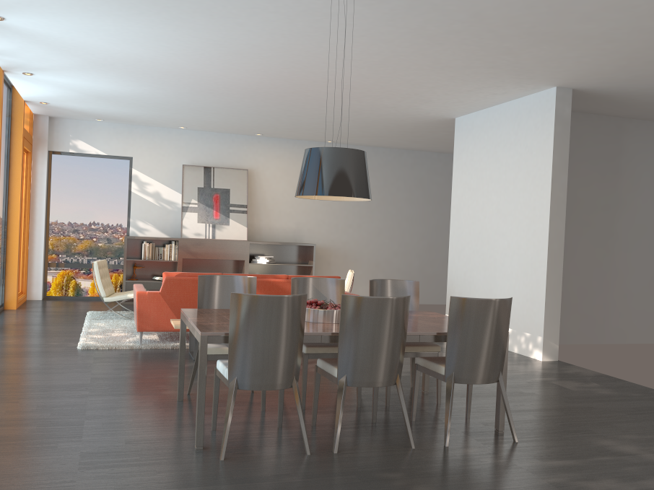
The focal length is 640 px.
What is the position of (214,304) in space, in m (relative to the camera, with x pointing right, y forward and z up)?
(-0.91, 5.16, -0.48)

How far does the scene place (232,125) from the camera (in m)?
10.9

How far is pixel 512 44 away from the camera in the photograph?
588 cm

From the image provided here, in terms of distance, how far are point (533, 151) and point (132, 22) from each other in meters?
4.76

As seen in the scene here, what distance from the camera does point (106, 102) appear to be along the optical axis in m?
9.36

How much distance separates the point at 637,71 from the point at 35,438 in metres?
6.40

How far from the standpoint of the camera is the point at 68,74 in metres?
7.74

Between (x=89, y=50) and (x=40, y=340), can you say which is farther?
(x=40, y=340)

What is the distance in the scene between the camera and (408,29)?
5587mm

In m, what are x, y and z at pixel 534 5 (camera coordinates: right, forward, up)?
(1.57, 4.91, 1.82)

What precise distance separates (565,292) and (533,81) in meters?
3.06

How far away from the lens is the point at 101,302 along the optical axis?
429 inches

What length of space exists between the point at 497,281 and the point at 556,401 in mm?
2939

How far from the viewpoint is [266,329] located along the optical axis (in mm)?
3747

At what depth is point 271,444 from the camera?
402 cm

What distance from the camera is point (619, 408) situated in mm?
5387

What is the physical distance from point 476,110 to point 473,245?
6.12 ft

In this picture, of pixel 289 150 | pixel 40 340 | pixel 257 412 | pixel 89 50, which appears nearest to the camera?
pixel 257 412

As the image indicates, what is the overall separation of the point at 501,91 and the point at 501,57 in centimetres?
145

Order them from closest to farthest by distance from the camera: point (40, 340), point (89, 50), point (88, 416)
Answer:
point (88, 416) < point (89, 50) < point (40, 340)

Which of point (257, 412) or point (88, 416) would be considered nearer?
point (88, 416)

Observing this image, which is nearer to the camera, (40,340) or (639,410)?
(639,410)

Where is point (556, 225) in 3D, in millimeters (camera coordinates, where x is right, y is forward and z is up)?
(2641, 7433, 224)
